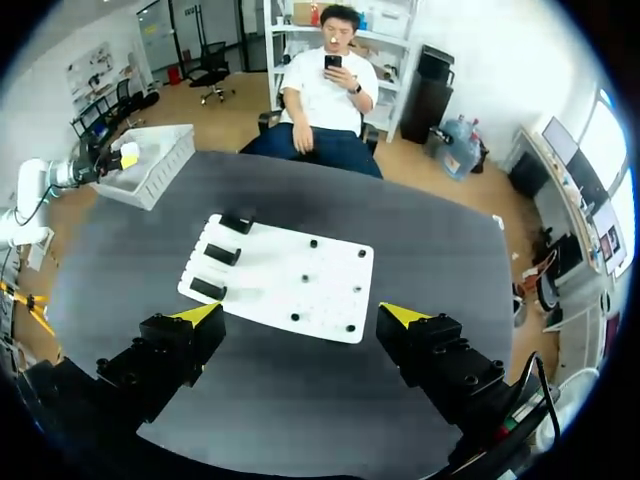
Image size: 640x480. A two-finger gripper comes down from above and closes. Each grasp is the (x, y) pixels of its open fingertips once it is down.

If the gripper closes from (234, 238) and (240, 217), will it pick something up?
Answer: Yes

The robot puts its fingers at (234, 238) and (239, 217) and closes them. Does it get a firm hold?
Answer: Yes

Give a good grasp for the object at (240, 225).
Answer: [[232, 244], [241, 212]]

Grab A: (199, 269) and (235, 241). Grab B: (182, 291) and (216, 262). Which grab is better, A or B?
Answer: A

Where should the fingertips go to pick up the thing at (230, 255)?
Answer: [[220, 270], [230, 247]]

